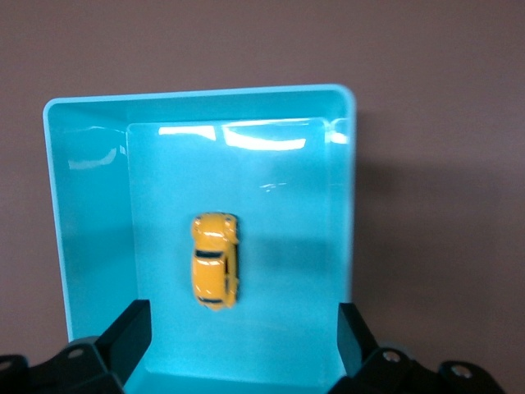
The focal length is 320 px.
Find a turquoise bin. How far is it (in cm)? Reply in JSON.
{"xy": [141, 163], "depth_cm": 34.9}
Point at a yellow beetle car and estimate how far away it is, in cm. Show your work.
Pixel: (214, 230)
Opposite edges: (214, 212), (216, 309)
Span in the image = sqrt((216 - 214)**2 + (309 - 212)**2) = 97 px
Physical span ~ 10.4 cm
Depth = focal length * physical span / span in the image = 320 * 10.4 / 97 = 34.3 cm
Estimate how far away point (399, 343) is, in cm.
33.8
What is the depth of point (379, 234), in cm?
32.4
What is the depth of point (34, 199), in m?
0.374
